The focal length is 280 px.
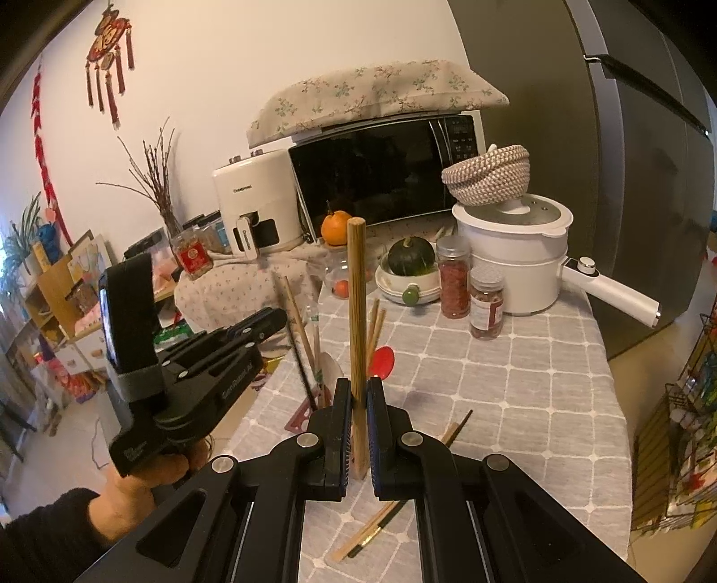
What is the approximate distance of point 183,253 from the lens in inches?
27.52

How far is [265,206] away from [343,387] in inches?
26.72

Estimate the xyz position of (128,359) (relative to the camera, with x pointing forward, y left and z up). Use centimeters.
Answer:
(9.8, 11.2, -2.1)

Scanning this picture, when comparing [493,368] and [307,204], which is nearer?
[493,368]

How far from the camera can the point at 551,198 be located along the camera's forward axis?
547 mm

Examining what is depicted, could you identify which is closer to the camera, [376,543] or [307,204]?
[376,543]

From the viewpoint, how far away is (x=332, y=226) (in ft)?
1.789

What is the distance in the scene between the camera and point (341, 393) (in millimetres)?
105

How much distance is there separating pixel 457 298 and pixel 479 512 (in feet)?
1.474

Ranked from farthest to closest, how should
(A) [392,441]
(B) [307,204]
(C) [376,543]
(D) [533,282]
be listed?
(B) [307,204]
(D) [533,282]
(C) [376,543]
(A) [392,441]

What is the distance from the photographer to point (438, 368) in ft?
1.376

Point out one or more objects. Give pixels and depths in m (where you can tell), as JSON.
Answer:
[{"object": "red spoon", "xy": [382, 361], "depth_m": 0.278}, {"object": "checked tablecloth", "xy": [516, 404], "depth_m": 0.329}, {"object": "bamboo chopstick", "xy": [356, 314]}]

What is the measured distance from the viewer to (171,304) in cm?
88.8

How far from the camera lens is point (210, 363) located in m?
0.157

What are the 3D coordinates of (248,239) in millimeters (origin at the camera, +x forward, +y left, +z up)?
(641, 285, 191)

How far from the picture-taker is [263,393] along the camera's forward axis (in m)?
0.458

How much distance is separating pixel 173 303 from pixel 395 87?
39.86 inches

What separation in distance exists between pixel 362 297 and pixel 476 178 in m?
0.413
